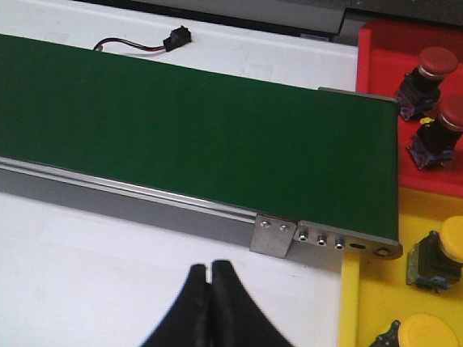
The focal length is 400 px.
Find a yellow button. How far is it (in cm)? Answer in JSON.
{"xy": [429, 343], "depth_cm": 25.8}
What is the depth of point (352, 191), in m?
0.329
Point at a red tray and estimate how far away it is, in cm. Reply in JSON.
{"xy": [391, 46], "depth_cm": 52.0}
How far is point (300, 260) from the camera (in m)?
0.371
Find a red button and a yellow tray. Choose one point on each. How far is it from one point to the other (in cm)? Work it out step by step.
Red button: at (438, 61), depth ~ 40.3 cm
Yellow tray: at (378, 297), depth ~ 35.0 cm
Difference across the image ~ 23.7 cm
Depth difference = 40.3 - 35.0 = 5.3 cm
Distance = sqrt(difference across the image**2 + depth difference**2) = sqrt(23.7**2 + 5.3**2) = 24.3 cm
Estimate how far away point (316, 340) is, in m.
0.333
